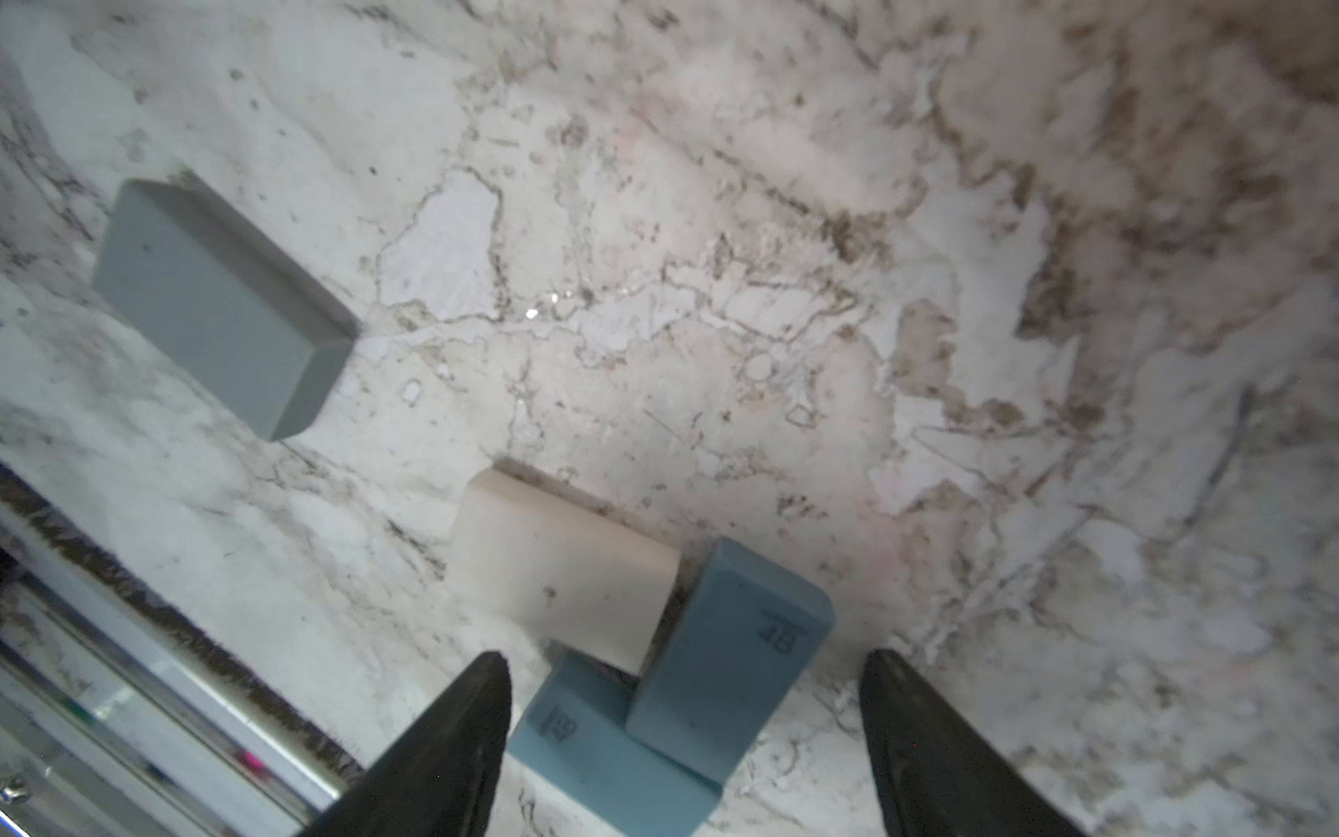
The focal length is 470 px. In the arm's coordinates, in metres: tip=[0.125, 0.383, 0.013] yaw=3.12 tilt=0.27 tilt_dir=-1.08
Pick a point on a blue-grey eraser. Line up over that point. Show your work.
Blue-grey eraser: pixel (755, 623)
Going straight down, the gripper lands at: (675, 681)
Error right in the image ≈ 0.015 m
Error up in the image ≈ 0.015 m
Image right, in the arm's axes = (cos(yaw), sin(yaw)) = (cos(3.12), sin(3.12)) = (-1.000, 0.022)
Image up, in the arm's axes = (-sin(yaw), cos(yaw)) = (-0.022, -1.000)
Move = error right × image right + error up × image up = 0.015 × (-1.000, 0.022) + 0.015 × (-0.022, -1.000) = (-0.015, -0.015) m
Goal = tip + move = (0.125, 0.383) + (-0.015, -0.015) = (0.110, 0.368) m
Length of the move = √((-0.015)² + (-0.015)²) = 0.021 m
Lined up already (within 0.02 m)? 0.021 ≥ 0.02, so no
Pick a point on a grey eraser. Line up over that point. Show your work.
Grey eraser: pixel (197, 280)
Going straight down, the gripper lands at: (675, 681)
Error right in the image ≈ -0.093 m
Error up in the image ≈ 0.074 m
Image right, in the arm's axes = (cos(yaw), sin(yaw)) = (cos(3.12), sin(3.12)) = (-1.000, 0.022)
Image up, in the arm's axes = (-sin(yaw), cos(yaw)) = (-0.022, -1.000)
Move = error right × image right + error up × image up = -0.093 × (-1.000, 0.022) + 0.074 × (-0.022, -1.000) = (0.091, -0.076) m
Goal = tip + move = (0.125, 0.383) + (0.091, -0.076) = (0.216, 0.307) m
Length of the move = √(0.091² + (-0.076)²) = 0.119 m
Lined up already (within 0.02 m)? 0.119 ≥ 0.02, so no
